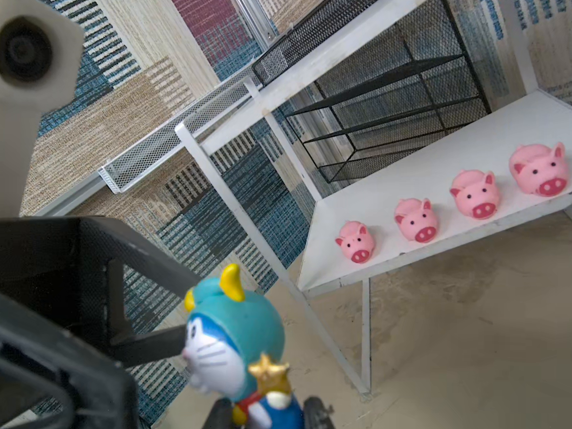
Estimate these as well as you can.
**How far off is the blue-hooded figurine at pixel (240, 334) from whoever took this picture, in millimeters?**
Its depth is about 82 millimeters.

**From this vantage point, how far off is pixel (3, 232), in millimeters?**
The camera is 109 millimeters from pixel (3, 232).

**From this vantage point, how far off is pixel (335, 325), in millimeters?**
Somewhere near 532 millimeters.

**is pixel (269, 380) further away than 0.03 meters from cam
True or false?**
true

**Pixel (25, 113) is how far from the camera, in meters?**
That's 0.118 meters.

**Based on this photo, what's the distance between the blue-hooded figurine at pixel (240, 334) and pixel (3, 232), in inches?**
3.7 inches

